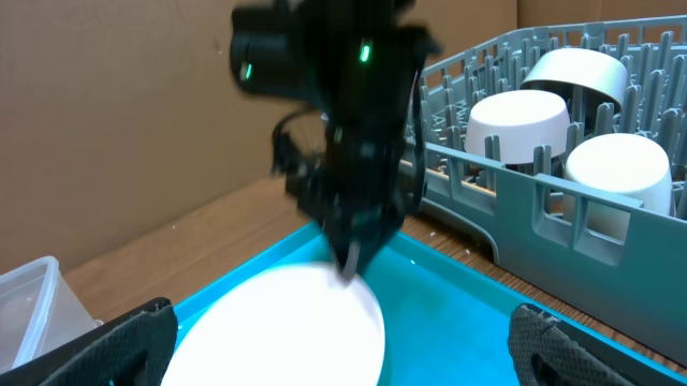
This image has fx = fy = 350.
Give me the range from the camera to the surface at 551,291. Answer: 28.7 centimetres
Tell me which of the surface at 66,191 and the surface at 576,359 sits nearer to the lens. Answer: the surface at 576,359
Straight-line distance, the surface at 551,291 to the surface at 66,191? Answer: 61.5 centimetres
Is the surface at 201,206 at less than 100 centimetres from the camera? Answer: yes
